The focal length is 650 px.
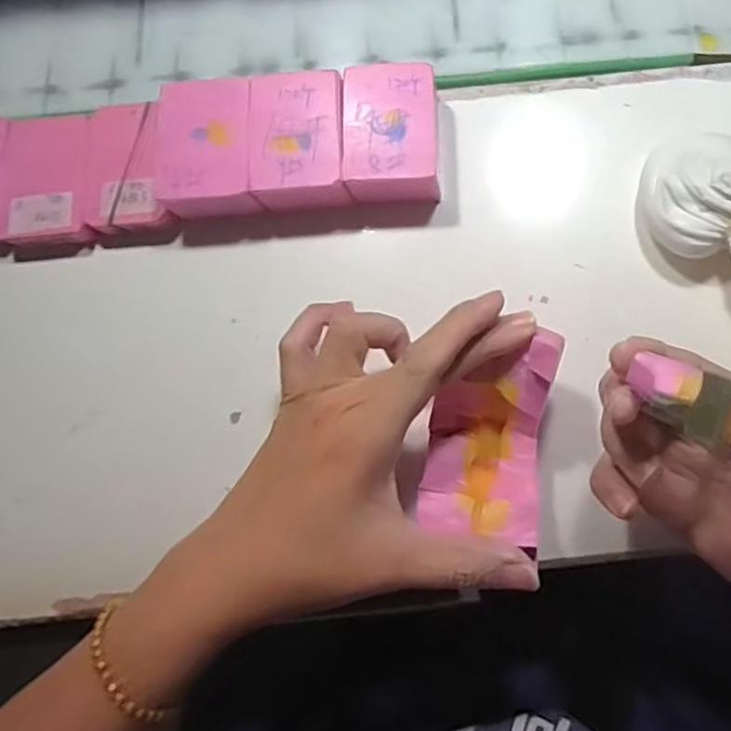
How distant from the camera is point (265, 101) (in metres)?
0.34

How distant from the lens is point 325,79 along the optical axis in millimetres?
339

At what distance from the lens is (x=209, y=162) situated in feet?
1.14

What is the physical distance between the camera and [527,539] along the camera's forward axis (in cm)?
29.0

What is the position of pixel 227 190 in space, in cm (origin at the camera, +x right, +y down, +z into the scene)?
(-7.0, -9.4, 34.6)

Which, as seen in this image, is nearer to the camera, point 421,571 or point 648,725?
point 421,571

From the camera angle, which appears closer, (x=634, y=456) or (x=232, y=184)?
(x=634, y=456)

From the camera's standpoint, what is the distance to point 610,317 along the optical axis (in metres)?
0.34

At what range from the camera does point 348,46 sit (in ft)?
1.21

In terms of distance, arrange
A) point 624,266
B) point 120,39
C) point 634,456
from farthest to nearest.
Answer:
point 120,39 > point 624,266 > point 634,456

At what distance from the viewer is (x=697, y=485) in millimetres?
271

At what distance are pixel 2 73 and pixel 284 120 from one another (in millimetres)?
188

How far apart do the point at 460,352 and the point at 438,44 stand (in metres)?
0.20

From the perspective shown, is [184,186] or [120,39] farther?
[120,39]

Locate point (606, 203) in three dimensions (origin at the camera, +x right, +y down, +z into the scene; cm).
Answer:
(13.4, -9.0, 33.6)

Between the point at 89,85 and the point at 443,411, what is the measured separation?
28.4 centimetres

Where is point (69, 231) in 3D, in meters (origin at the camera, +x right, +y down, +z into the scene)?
(-0.156, -0.078, 0.379)

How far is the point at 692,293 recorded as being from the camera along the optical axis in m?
0.33

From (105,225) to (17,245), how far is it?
2.05 inches

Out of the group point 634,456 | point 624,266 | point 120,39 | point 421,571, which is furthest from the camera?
point 120,39

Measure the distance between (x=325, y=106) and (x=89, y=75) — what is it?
0.16 m

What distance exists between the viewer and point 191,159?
34.7 cm

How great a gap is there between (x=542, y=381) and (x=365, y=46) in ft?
0.74
